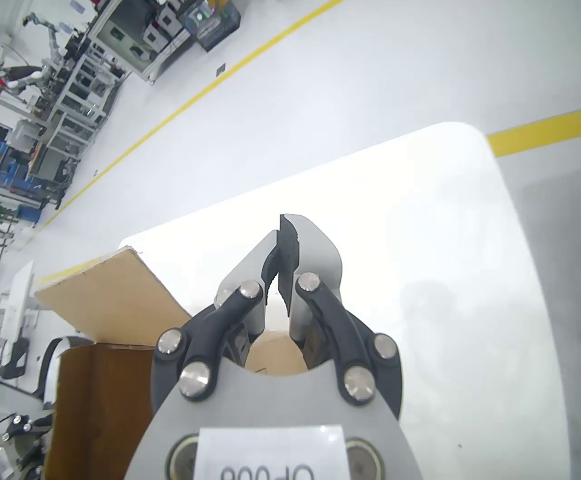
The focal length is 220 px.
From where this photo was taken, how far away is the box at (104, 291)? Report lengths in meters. Somewhere near 0.19m.
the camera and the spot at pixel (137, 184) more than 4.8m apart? no
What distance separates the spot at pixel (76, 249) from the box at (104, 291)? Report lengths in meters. I get 3.74m.
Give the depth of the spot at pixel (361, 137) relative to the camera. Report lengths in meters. Approximately 1.05m.
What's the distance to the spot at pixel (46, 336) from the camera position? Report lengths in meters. It's about 2.74m away.
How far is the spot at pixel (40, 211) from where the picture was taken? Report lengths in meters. Somewhere near 4.64m.
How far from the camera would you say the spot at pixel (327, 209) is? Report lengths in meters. Roughly 0.35m from the viewpoint.
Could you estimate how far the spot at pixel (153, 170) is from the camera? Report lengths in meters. The camera is 2.17m from the spot at pixel (153, 170).
